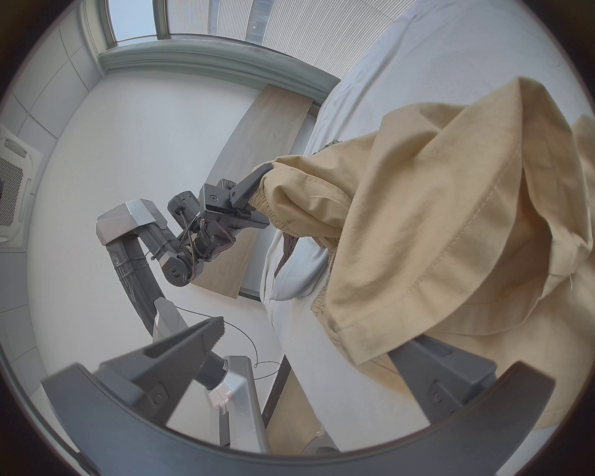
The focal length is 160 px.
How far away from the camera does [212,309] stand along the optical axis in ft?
2.692

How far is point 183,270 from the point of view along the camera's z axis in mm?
235

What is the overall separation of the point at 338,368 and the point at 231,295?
763mm

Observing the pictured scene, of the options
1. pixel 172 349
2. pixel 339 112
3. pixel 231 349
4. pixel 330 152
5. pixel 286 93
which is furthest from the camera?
pixel 286 93

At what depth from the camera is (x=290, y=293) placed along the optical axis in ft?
1.067

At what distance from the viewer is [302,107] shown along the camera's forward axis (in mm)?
985

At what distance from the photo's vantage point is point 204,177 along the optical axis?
0.845 meters

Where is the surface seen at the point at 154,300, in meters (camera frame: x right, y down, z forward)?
(-0.296, 0.129, 0.252)

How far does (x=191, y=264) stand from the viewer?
0.803 feet

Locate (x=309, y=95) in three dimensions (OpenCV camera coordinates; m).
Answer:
(0.099, -1.082, 0.970)

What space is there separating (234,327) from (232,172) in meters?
0.915

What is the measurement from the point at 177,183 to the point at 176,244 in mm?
811

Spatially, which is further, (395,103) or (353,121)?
(353,121)

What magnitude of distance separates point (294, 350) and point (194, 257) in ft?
0.900

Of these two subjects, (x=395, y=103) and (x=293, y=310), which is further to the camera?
(x=293, y=310)

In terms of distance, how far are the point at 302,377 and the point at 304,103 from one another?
4.842ft

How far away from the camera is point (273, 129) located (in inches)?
36.33

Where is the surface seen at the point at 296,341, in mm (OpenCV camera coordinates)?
(-1, 221, 310)

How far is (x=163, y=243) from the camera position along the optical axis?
23.2cm

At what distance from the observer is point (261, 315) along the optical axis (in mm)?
901

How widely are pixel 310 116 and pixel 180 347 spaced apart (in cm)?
144.1

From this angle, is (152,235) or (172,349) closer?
(172,349)

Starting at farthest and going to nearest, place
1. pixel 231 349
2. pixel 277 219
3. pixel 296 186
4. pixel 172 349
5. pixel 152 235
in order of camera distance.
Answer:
pixel 231 349
pixel 152 235
pixel 277 219
pixel 296 186
pixel 172 349
